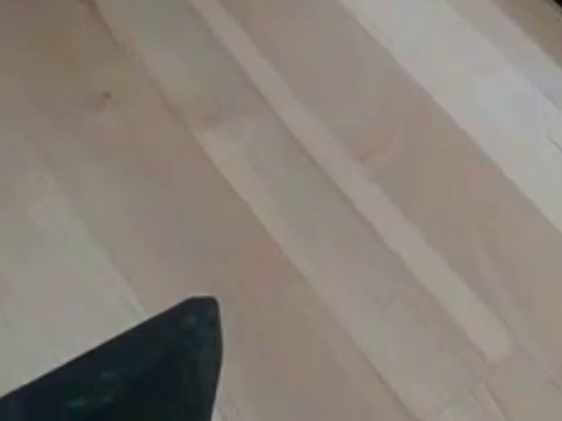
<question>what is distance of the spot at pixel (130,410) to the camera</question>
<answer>approx. 81 mm</answer>
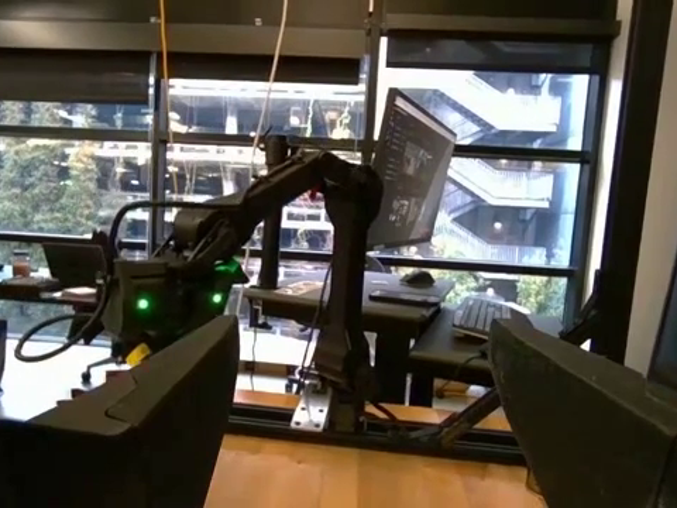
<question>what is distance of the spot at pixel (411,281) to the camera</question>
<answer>approx. 1415 mm</answer>
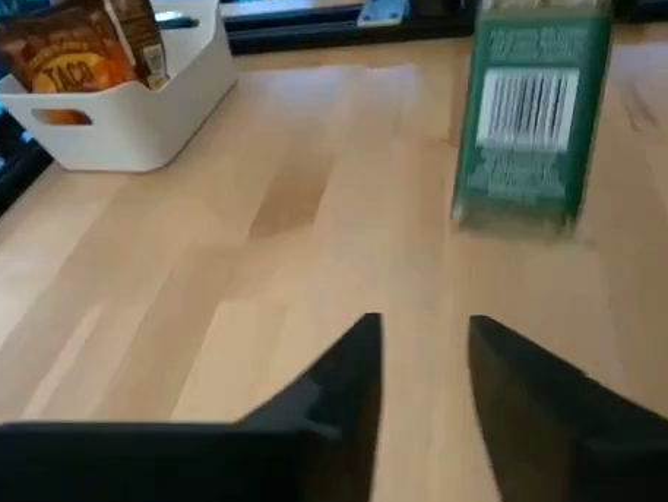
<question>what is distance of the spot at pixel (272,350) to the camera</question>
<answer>approx. 278 mm</answer>
